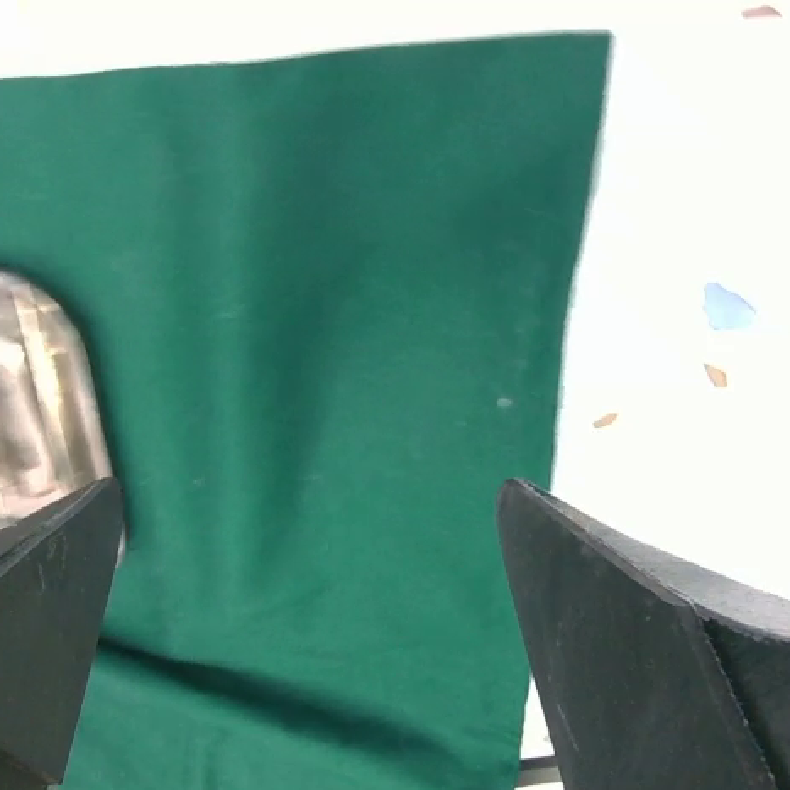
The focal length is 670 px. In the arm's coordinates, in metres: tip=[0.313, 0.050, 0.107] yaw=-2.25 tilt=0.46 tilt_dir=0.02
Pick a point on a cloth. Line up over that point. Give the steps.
Cloth: at (307, 257)
Spot straight below the gripper: (397, 329)
Error right in the image ≈ -0.032 m
Error up in the image ≈ 0.023 m
Image right, in the arm's axes = (cos(yaw), sin(yaw)) = (cos(-2.25), sin(-2.25)) = (-0.628, -0.778)
Image up, in the arm's axes = (-sin(yaw), cos(yaw)) = (0.778, -0.628)
Move = error right * image right + error up * image up = -0.032 * (-0.628, -0.778) + 0.023 * (0.778, -0.628) = (0.038, 0.010) m
New position = tip + move = (0.313, 0.050) + (0.038, 0.010) = (0.351, 0.060) m
Length of the move = sqrt(0.038^2 + 0.010^2) = 0.039 m
Lined up already (within 0.02 m)? 0.039 >= 0.02, so no
